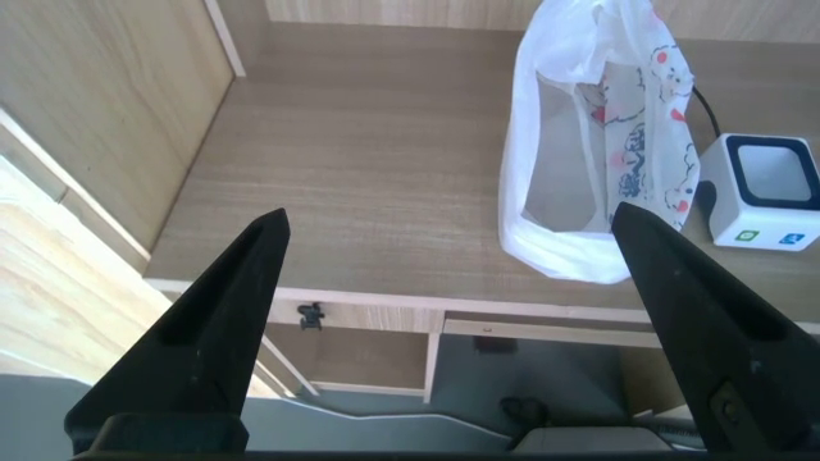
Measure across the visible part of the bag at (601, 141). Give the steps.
True span: about 17.7 cm
Edges: (506, 141), (691, 141)
Apparent span = 691 - 506 = 185 px
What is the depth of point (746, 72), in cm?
60.2
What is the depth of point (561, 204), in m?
0.47
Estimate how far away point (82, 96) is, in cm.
34.6
